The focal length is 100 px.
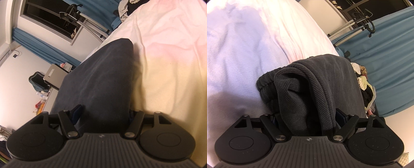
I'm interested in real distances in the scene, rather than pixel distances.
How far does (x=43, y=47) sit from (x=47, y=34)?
275 millimetres

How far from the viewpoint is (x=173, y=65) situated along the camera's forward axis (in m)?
0.097

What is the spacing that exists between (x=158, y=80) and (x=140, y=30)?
15.7 cm

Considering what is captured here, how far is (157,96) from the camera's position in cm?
10.3

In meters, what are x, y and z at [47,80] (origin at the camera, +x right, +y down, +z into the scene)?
(-0.717, -0.044, 1.137)

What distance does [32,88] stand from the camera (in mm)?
1494

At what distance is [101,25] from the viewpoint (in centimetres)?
95.7

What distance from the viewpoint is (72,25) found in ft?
4.723

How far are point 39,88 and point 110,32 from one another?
1.552 m

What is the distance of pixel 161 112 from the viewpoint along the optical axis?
9.1 cm

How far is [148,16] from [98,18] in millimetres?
1127

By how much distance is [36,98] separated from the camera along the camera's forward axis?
147.2 centimetres

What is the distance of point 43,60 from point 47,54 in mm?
215

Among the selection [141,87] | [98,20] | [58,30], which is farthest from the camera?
[58,30]

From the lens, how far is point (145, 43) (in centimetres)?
16.9

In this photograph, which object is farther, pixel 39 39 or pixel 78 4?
pixel 39 39

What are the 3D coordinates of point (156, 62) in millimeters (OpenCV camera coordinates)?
(82, -33, 126)

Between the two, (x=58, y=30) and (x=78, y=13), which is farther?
(x=58, y=30)

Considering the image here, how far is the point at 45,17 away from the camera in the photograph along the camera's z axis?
1.255m

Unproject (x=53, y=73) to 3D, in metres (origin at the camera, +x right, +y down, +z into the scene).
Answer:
(-0.678, -0.151, 1.230)

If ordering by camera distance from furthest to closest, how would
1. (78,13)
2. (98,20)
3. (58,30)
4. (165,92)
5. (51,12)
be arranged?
1. (58,30)
2. (51,12)
3. (98,20)
4. (78,13)
5. (165,92)

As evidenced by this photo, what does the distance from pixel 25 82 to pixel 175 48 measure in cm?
207.2

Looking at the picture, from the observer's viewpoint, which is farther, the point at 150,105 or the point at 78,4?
the point at 78,4
